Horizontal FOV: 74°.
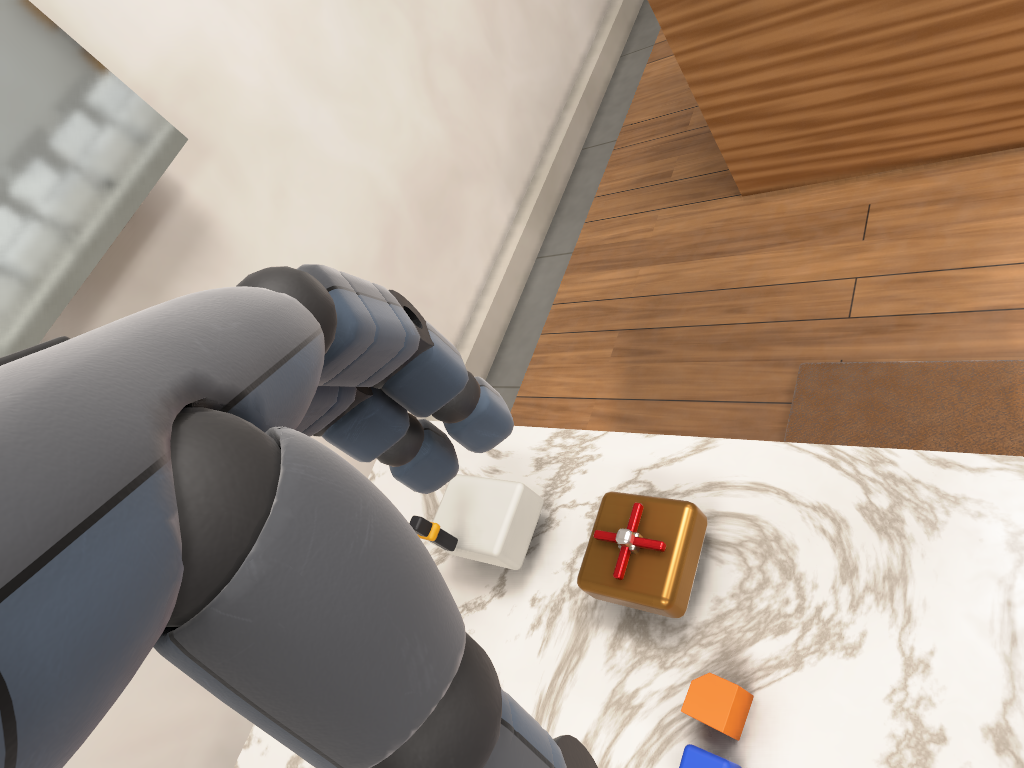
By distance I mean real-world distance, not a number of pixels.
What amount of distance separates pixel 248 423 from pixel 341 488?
0.52 inches

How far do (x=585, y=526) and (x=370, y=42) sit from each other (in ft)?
6.300

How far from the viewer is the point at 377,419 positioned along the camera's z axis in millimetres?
162

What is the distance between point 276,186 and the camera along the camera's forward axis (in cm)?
194.9

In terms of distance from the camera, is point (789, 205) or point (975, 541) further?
point (789, 205)

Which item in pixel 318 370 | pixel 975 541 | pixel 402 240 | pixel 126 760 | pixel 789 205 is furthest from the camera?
pixel 402 240

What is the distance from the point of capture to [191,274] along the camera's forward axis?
1767mm

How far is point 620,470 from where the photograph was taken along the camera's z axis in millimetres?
894

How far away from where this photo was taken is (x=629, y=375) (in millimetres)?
2094

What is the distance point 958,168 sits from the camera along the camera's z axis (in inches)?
71.72

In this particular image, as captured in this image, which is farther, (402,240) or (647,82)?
(647,82)

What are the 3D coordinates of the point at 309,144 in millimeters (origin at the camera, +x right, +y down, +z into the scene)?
(-602, -712, 2029)

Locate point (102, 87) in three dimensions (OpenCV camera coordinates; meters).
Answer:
(-0.866, -0.627, 1.442)

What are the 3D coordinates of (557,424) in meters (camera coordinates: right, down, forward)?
(0.144, 0.128, 2.157)

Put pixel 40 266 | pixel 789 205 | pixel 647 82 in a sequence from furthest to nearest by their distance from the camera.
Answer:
1. pixel 647 82
2. pixel 789 205
3. pixel 40 266

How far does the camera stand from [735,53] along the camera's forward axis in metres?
1.797

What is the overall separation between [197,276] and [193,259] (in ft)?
0.145

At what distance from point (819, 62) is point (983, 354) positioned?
0.828 metres

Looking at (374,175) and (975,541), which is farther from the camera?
(374,175)

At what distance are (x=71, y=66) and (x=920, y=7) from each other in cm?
184.4

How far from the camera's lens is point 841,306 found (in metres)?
1.802

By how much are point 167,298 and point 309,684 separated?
6.146 ft

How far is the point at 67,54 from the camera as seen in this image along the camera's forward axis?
1393 millimetres
